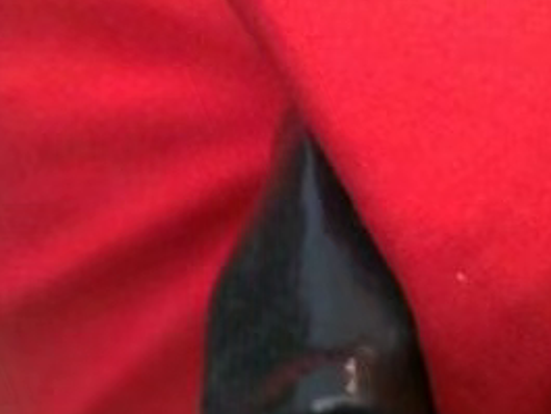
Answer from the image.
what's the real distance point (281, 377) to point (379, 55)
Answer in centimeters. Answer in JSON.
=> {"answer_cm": 2.5}
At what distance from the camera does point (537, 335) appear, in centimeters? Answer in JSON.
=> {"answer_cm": 5.5}
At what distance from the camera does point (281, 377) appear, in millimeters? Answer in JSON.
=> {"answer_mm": 64}
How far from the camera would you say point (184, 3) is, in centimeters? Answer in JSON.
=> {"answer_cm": 10.6}
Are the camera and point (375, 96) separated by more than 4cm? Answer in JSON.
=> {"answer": true}
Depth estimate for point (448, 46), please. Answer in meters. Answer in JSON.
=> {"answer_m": 0.059}
